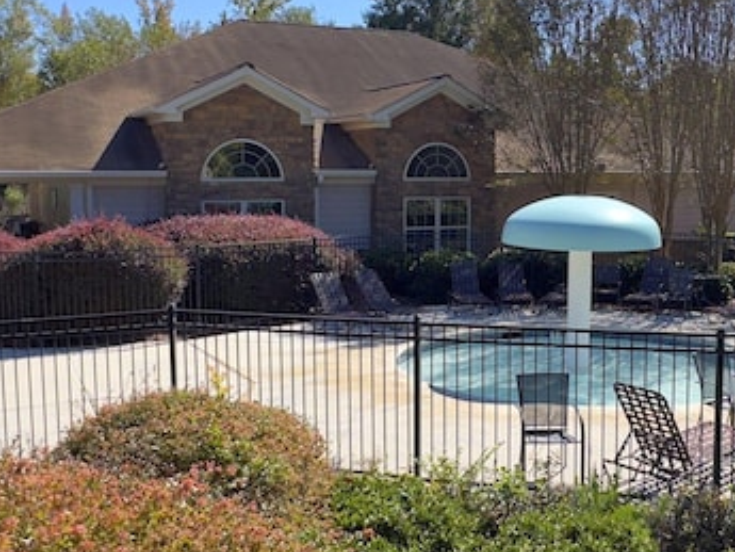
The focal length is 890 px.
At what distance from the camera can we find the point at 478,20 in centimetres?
2331

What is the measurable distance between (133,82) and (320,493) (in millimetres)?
20066

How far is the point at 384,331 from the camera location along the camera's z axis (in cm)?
1601

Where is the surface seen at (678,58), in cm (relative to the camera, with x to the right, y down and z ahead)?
(725, -508, 1993)

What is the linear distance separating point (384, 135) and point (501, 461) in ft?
48.8

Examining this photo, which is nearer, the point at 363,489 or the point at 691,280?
the point at 363,489

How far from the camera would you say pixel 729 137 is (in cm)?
2004

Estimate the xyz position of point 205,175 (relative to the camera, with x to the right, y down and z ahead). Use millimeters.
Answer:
(-3730, -2347, 21112)

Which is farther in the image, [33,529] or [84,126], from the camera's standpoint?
[84,126]

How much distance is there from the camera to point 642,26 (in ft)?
66.3

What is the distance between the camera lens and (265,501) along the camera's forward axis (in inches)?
236

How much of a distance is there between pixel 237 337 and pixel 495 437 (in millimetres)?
6660

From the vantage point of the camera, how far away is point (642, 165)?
21.2m

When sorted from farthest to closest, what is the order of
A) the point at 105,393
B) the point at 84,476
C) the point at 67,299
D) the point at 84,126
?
the point at 84,126 → the point at 67,299 → the point at 105,393 → the point at 84,476

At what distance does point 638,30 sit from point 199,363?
13266mm

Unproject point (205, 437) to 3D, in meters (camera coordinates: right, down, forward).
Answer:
(-1.12, 1.13, 6.42)

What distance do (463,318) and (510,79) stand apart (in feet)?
23.9

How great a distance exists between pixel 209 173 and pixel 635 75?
410 inches

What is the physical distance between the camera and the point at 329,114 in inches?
865

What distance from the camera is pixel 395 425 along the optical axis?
10.1 metres

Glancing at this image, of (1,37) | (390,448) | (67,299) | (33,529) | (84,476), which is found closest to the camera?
(33,529)

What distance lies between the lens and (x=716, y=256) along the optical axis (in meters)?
19.8

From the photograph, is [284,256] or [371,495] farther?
[284,256]
